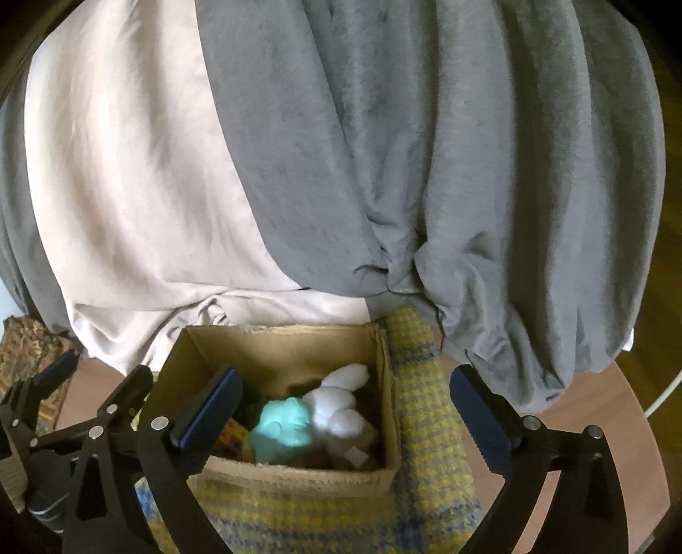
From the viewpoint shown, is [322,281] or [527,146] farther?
[322,281]

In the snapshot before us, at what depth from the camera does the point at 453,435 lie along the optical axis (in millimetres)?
293

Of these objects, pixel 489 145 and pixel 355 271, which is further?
pixel 355 271

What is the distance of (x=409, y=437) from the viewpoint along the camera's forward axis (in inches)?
11.87

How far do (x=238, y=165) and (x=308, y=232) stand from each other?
0.488 ft

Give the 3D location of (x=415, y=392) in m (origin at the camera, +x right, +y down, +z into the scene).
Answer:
(0.103, 0.147, 0.358)

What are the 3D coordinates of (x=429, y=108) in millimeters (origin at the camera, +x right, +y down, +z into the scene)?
(118, -259, 289)

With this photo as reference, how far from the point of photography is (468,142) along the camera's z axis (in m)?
0.213

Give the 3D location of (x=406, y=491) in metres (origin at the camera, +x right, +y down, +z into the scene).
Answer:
(0.073, 0.237, 0.241)

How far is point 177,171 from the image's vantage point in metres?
0.275

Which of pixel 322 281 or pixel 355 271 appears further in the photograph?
pixel 322 281

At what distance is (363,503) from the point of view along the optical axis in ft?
0.770

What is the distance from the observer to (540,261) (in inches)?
10.38

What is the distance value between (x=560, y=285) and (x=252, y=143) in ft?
1.386

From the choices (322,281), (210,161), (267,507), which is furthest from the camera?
(322,281)

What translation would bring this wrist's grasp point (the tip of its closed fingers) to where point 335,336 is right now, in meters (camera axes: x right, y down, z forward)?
(-0.011, 0.009, 0.143)

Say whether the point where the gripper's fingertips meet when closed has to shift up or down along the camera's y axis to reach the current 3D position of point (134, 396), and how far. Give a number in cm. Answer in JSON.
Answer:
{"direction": "down", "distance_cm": 2.0}

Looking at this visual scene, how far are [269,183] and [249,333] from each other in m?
0.192

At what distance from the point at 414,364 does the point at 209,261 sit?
14.14 inches

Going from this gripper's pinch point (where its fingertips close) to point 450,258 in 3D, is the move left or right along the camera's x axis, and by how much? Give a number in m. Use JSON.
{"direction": "right", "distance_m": 0.124}

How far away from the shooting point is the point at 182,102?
24.5 centimetres

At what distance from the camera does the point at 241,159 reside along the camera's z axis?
31.2cm

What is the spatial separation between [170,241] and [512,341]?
0.546 metres

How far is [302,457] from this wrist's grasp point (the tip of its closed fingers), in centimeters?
13.2

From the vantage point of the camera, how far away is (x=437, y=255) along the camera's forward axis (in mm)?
291

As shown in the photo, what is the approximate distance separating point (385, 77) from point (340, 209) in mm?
183

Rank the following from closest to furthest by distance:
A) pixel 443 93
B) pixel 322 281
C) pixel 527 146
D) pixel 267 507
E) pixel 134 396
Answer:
pixel 134 396 < pixel 443 93 < pixel 267 507 < pixel 527 146 < pixel 322 281
